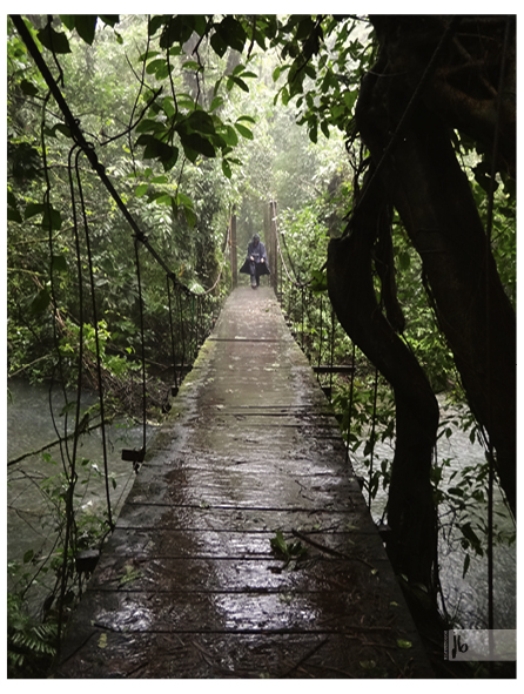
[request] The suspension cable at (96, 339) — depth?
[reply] about 2.87 meters
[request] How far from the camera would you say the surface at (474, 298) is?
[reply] about 2.83 meters
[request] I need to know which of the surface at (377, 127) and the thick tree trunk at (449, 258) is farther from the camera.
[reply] the surface at (377, 127)
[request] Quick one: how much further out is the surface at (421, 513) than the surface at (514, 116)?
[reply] about 1.70 meters
